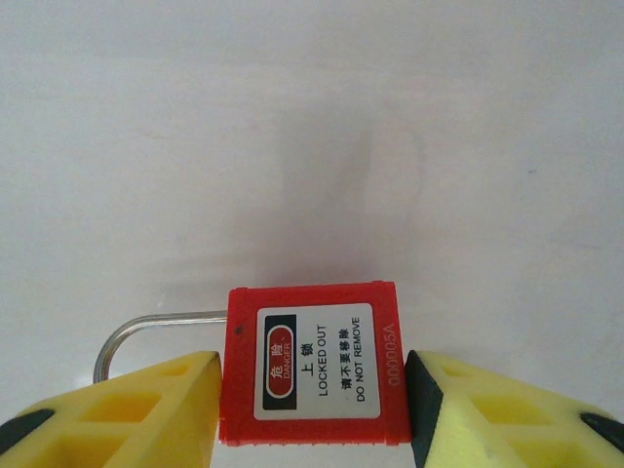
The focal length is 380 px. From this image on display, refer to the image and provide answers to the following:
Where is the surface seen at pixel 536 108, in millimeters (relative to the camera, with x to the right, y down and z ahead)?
(67, -37, 112)

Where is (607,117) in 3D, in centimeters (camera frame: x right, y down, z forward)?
(8.8, -3.4, 11.2)

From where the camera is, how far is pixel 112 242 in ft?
0.411

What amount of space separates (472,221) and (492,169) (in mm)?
17

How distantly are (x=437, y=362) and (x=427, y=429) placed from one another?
0.045 ft

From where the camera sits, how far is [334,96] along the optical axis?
113 mm

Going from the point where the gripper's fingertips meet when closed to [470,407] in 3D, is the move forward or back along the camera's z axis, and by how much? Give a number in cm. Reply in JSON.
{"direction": "back", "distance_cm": 2.8}

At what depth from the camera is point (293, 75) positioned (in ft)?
0.367

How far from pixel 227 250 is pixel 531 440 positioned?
0.094 metres

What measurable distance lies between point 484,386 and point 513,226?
6.6cm

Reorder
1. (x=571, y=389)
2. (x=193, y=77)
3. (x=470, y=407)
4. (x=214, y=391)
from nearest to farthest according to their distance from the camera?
(x=470, y=407)
(x=214, y=391)
(x=193, y=77)
(x=571, y=389)

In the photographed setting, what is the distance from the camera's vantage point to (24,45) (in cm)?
11.2

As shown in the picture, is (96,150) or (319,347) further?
(96,150)

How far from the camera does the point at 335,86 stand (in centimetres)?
11.2

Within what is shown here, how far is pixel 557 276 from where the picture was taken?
4.89 inches

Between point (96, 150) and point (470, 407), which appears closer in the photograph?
point (470, 407)

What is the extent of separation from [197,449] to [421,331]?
3.21 inches

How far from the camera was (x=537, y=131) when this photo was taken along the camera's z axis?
0.373 feet

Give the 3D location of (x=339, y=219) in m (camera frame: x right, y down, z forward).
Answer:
(0.009, -0.004, 0.122)

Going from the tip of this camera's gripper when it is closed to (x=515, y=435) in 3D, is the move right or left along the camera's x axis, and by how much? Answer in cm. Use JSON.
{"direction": "right", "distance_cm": 3.0}

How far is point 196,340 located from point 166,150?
6.5 centimetres

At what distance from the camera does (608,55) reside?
0.356ft

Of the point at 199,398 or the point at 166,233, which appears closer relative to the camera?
the point at 199,398

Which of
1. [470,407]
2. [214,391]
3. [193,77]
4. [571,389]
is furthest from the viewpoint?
[571,389]

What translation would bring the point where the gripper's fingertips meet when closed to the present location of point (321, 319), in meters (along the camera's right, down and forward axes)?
(0.002, -0.012, 0.005)

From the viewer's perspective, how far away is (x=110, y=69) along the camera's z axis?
0.370 feet

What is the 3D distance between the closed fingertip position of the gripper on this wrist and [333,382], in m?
0.005
